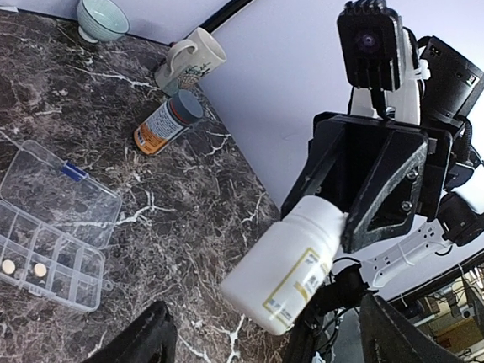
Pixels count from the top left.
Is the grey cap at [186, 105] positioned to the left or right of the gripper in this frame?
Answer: left
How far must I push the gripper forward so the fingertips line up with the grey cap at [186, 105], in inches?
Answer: 12.7 inches
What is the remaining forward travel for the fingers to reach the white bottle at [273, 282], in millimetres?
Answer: 13 millimetres
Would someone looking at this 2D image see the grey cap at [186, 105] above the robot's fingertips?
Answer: yes
